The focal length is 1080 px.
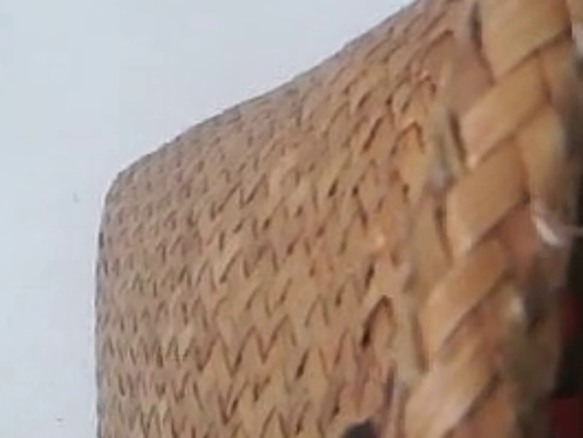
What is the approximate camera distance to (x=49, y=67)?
1.855ft

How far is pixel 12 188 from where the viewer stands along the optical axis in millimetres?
511

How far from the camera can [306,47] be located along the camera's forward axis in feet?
1.965

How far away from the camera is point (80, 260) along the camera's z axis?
0.489m

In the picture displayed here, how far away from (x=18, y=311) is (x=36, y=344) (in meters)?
0.018

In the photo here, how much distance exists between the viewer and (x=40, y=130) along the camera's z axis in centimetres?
53.6

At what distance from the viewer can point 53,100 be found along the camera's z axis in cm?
55.1

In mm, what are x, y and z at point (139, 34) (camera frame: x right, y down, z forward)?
(-79, -98, 590)

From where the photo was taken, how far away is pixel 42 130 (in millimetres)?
536

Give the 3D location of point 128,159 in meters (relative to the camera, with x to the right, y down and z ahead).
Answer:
(-0.077, -0.028, 0.531)

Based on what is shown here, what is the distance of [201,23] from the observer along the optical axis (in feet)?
1.970

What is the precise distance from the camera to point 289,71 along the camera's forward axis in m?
0.584

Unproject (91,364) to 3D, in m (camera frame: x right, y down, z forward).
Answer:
(-0.080, 0.059, 0.456)
